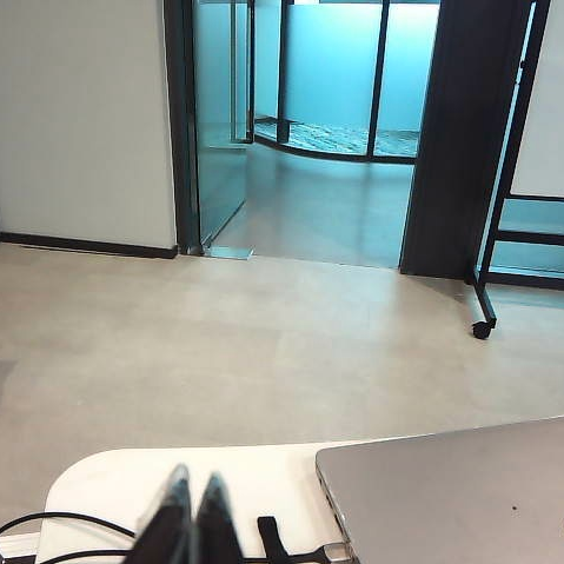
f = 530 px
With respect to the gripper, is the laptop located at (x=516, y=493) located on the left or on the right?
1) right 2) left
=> 1
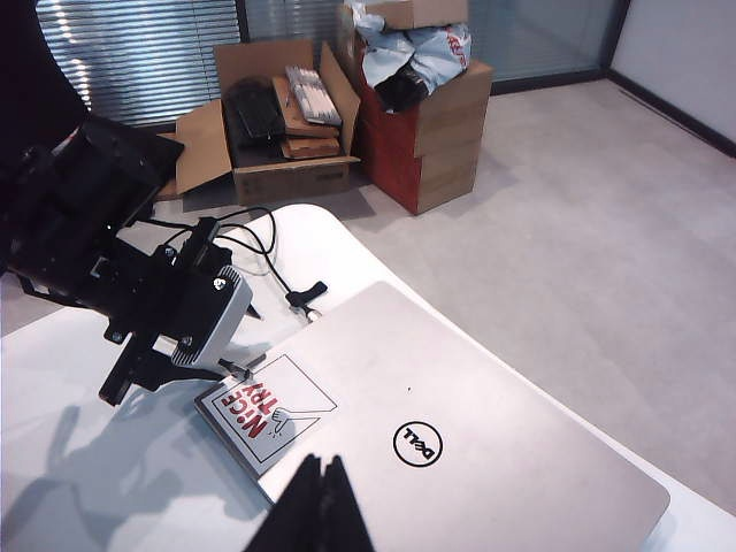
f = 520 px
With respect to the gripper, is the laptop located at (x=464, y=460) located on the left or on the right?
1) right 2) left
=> 1
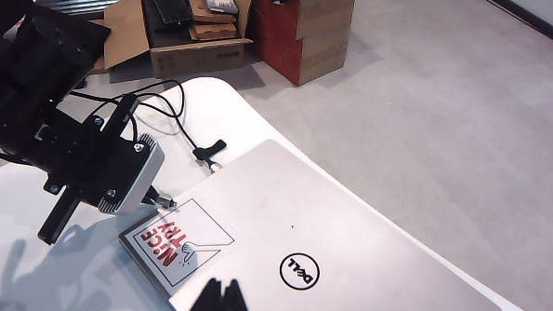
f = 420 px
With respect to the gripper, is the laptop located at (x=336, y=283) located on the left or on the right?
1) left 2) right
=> 2
